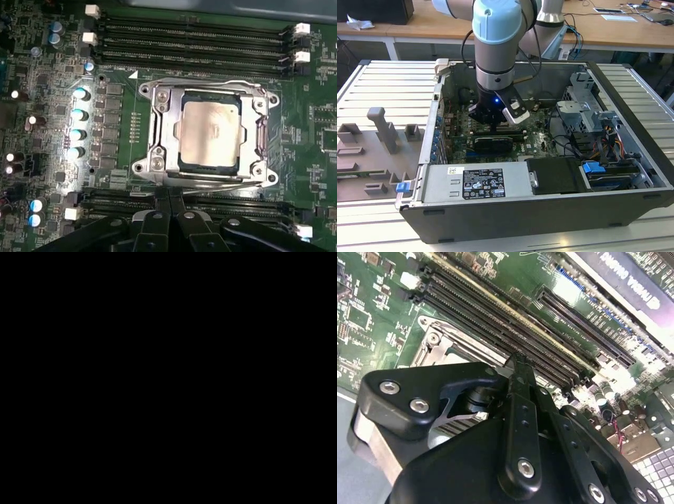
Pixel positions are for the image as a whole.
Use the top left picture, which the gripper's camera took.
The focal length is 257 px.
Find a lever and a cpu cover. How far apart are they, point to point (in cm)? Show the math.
Lever: at (234, 188), depth ~ 17.6 cm
Cpu cover: at (260, 97), depth ~ 18.1 cm
Gap in the image plane ~ 6.6 cm
Depth gap = 18.1 - 17.6 = 0.5 cm
Total distance = sqrt(gap in the image plane**2 + depth gap**2) = sqrt(6.6**2 + 0.5**2) = 6.6 cm
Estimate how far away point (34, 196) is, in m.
0.17
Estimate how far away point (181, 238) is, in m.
0.10
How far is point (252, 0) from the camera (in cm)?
17.5
